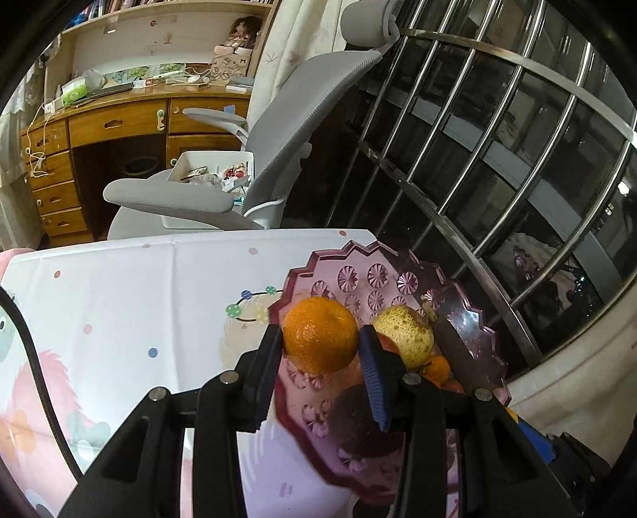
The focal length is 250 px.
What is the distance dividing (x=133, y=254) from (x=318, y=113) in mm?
333

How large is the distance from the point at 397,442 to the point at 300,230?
0.303 meters

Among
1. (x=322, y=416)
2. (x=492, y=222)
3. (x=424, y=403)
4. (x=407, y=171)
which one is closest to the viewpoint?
(x=424, y=403)

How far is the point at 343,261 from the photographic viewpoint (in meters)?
0.263

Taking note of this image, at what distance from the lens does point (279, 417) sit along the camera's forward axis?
0.435ft

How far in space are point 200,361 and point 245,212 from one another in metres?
0.342

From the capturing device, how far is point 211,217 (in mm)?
358

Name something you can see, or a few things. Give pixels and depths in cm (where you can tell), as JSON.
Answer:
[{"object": "pink glass fruit bowl", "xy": [358, 271]}, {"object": "orange", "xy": [320, 334], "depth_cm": 10.8}, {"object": "wooden desk", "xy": [119, 132]}, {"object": "grey office chair", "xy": [278, 152], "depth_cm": 38.3}]

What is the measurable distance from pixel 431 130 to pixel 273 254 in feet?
1.362

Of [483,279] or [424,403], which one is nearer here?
[424,403]

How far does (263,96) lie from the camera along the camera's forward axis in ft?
2.130

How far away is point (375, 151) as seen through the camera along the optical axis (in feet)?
1.955

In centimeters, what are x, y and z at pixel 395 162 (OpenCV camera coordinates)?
(19.5, -26.8, 54.9)

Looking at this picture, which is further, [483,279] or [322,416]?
[483,279]

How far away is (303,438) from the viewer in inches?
5.08

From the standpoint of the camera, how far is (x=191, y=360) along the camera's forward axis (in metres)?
0.200

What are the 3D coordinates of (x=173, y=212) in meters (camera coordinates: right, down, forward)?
(-0.225, -0.090, 0.329)

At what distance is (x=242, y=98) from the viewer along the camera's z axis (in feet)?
2.428
